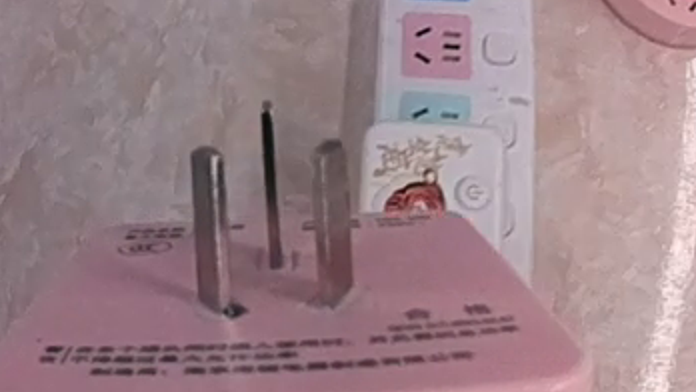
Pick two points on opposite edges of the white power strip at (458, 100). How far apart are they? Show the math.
True size ≈ 7.6 cm
Opposite edges: (377, 100), (533, 100)
Size in pixels = 533 - 377 = 156 px
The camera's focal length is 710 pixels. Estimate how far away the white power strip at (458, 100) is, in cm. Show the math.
Distance = focal length * true size / size in pixels = 710 * 7.6 / 156 = 34.6 cm
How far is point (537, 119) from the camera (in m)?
0.352
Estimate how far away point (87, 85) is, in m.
0.392
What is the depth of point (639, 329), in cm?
32.4
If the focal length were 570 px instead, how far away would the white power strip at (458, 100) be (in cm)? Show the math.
Distance = focal length * true size / size in pixels = 570 * 7.6 / 156 = 27.8 cm
